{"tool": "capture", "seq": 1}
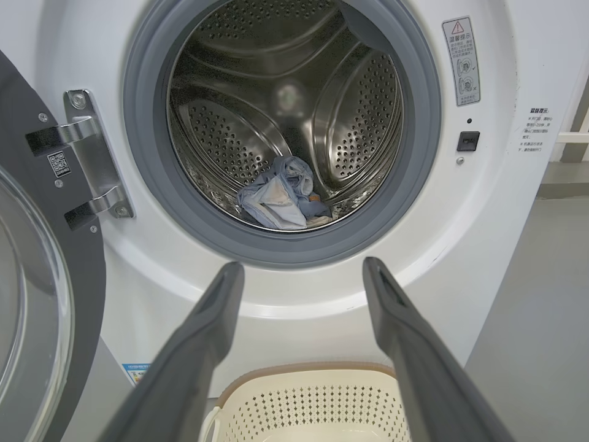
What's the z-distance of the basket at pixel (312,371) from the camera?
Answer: approx. 443 millimetres
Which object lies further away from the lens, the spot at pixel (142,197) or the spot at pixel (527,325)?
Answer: the spot at pixel (527,325)
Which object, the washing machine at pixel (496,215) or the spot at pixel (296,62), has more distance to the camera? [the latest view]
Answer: the spot at pixel (296,62)
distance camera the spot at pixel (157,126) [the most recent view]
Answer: approx. 290 millimetres
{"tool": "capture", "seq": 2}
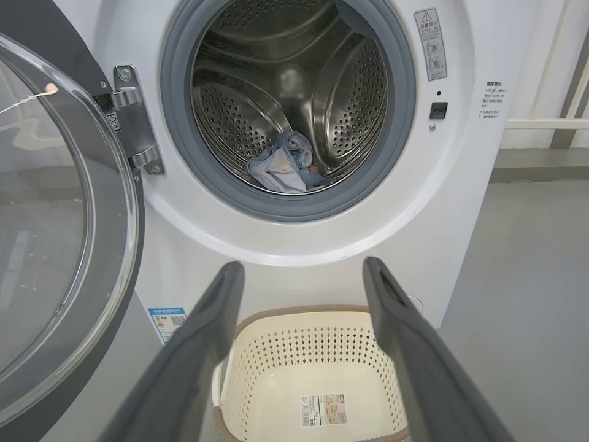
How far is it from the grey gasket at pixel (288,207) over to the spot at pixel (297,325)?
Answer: approx. 217 millimetres
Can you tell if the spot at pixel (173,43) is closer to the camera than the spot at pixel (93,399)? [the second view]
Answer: yes
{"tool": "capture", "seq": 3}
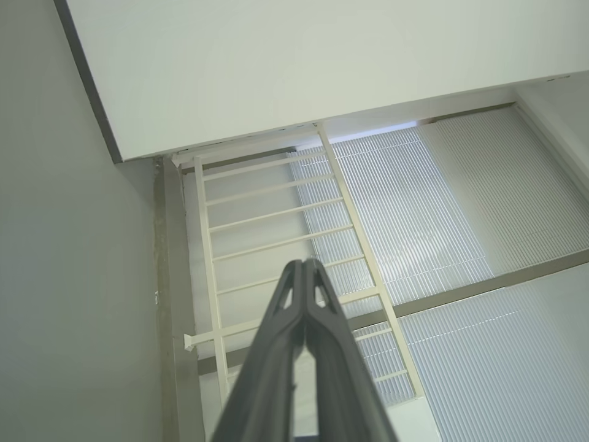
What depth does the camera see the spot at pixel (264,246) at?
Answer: approx. 1311 millimetres
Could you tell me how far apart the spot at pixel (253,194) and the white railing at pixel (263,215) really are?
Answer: approx. 125 millimetres
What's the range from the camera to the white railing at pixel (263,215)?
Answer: approx. 1370 millimetres
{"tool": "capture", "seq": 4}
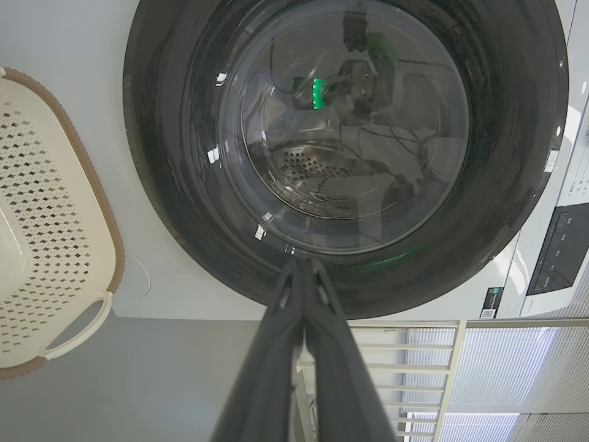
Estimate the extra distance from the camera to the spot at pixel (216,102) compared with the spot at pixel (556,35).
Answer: approx. 105 millimetres
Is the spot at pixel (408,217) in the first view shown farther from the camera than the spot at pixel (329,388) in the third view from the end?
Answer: no
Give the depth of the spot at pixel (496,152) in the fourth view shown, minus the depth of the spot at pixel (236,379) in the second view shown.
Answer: -180 millimetres
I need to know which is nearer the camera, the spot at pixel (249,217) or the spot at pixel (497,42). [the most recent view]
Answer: the spot at pixel (497,42)
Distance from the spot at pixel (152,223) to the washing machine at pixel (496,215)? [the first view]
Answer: approx. 393 millimetres
